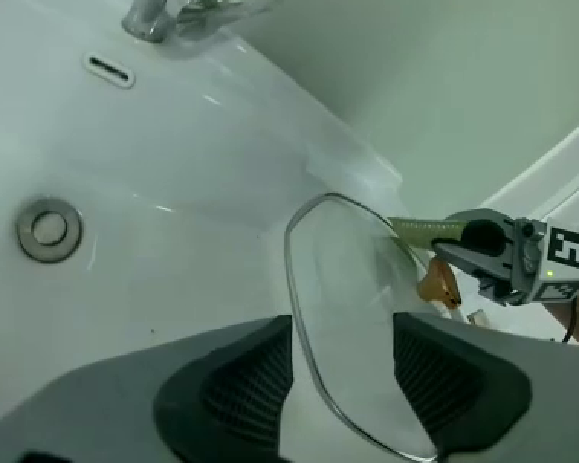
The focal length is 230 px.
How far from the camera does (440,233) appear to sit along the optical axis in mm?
239

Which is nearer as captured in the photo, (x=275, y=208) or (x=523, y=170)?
(x=275, y=208)

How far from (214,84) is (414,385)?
0.302 m

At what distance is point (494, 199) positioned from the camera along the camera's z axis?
2.973 ft

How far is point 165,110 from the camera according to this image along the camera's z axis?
207 mm

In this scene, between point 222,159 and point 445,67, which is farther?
point 445,67

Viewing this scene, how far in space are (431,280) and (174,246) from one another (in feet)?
0.902

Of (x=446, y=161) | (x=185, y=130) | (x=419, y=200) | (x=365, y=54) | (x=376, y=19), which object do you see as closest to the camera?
(x=185, y=130)

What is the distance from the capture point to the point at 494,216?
0.756 ft

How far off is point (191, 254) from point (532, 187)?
4.654 ft

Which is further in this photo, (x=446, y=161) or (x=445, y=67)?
(x=446, y=161)

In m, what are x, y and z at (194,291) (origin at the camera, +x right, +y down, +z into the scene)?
(-0.102, 0.064, 0.250)

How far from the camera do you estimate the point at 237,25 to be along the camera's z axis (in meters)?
0.330

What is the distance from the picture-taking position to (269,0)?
0.158m

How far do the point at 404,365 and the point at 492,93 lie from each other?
31.92 inches

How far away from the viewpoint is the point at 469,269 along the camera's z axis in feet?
0.752

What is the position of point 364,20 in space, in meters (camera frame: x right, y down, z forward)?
(0.126, -0.414, 0.328)

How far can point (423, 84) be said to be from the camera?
441 mm

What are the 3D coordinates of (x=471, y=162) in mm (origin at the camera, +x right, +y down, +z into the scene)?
(691, -258, 685)

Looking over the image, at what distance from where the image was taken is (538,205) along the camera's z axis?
72.1cm

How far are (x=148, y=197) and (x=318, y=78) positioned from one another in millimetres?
399

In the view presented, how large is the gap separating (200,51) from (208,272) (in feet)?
0.852

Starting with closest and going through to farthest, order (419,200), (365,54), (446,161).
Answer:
(365,54) < (446,161) < (419,200)
